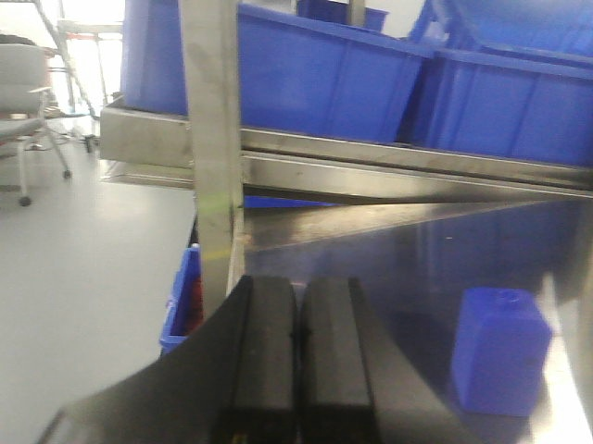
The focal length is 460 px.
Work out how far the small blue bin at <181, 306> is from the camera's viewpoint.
95.1 centimetres
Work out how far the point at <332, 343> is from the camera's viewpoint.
8.7 centimetres
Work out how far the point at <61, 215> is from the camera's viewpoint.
233.0 centimetres
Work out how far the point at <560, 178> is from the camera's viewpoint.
71.8 centimetres
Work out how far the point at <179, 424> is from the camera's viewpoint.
6.2 centimetres
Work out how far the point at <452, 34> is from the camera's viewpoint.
73.1 centimetres
